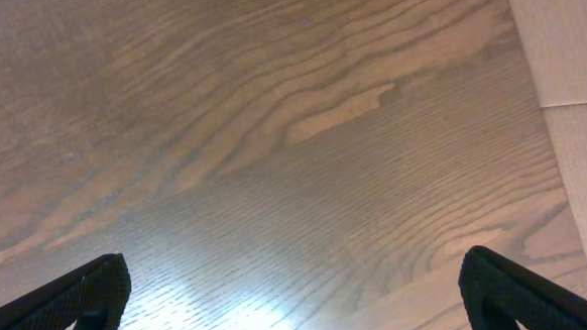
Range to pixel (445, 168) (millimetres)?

The depth is 339 mm.

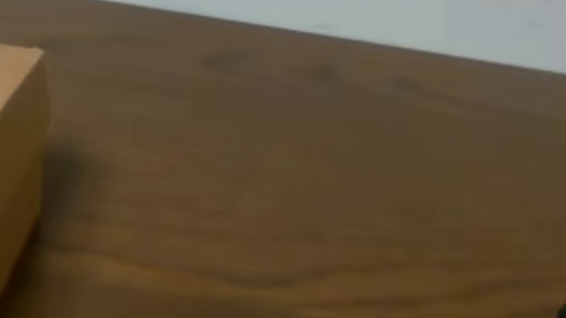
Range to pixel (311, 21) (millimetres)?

The depth is 617 mm.

